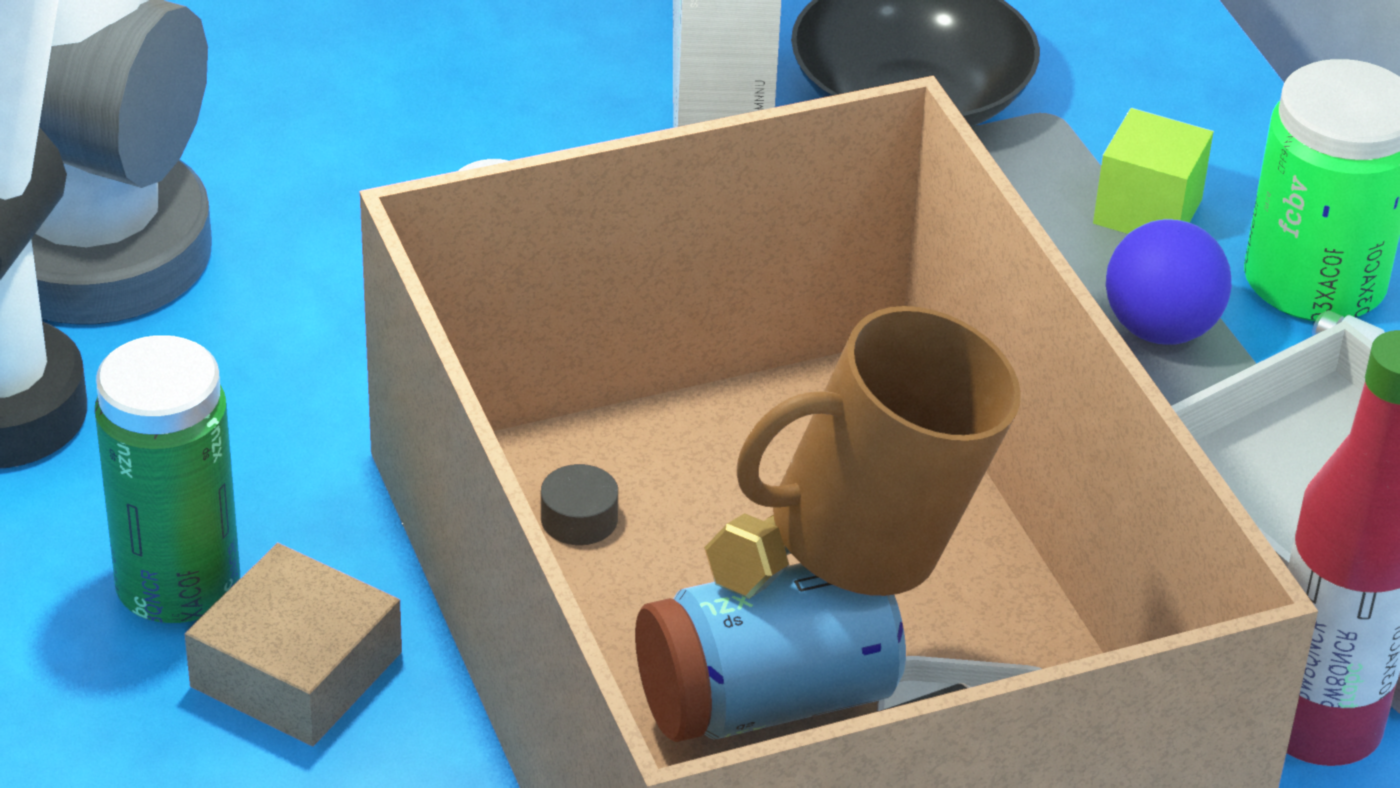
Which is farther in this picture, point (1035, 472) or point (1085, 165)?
point (1085, 165)

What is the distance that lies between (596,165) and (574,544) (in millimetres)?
189

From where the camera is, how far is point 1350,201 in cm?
173.3

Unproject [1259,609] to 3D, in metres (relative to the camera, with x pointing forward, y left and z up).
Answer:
(1.422, -0.241, -0.093)

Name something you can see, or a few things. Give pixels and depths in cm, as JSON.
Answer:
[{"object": "jar", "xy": [1328, 192], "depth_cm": 173.2}]

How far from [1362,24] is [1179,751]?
0.835m

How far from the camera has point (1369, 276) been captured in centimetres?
177.4

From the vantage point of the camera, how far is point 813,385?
68.33 inches

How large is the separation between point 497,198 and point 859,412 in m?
0.258

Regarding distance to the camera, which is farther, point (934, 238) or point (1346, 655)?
point (934, 238)

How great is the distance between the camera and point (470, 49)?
1.958 m

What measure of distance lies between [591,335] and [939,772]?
401mm

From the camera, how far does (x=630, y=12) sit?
1.992 m

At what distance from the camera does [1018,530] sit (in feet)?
5.440

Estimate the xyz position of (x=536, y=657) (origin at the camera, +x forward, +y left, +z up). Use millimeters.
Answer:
(1434, 71, -115)

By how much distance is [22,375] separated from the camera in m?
1.659

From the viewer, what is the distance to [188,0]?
1.985 meters

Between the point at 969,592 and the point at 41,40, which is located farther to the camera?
the point at 969,592
